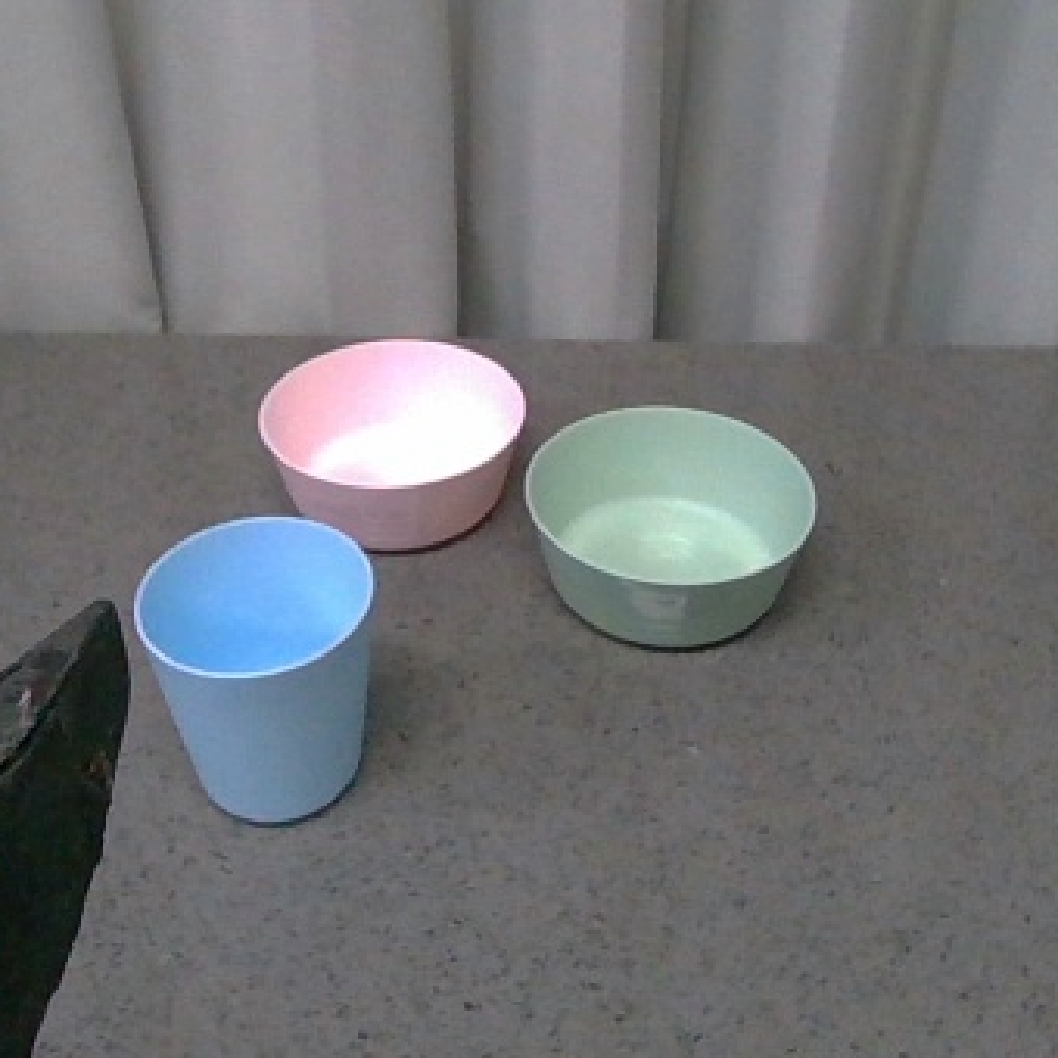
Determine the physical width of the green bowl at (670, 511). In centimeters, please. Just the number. 11.3
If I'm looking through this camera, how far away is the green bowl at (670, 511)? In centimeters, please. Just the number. 55.5
